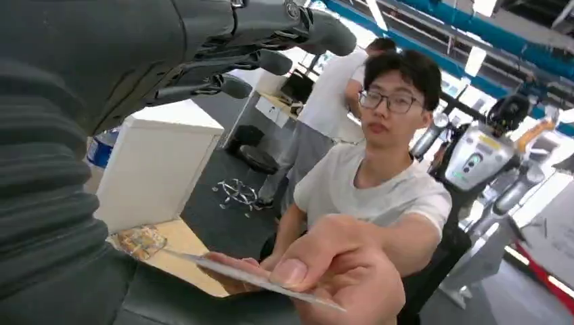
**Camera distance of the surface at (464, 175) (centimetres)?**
~173.4 centimetres

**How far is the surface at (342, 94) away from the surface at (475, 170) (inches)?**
~36.9 inches

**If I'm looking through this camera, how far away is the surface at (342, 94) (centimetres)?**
~191.4 centimetres

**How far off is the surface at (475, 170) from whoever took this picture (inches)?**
~67.9 inches

